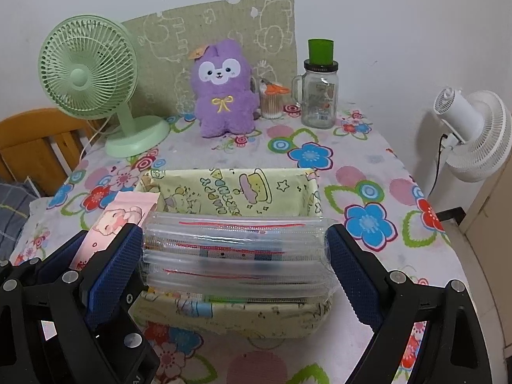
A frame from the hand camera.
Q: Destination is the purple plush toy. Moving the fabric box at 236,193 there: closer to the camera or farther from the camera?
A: farther
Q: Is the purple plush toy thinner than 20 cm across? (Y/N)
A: Y
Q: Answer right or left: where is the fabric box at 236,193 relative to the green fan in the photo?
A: right
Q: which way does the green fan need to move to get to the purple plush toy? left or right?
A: right
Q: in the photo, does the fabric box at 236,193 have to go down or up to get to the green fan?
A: up
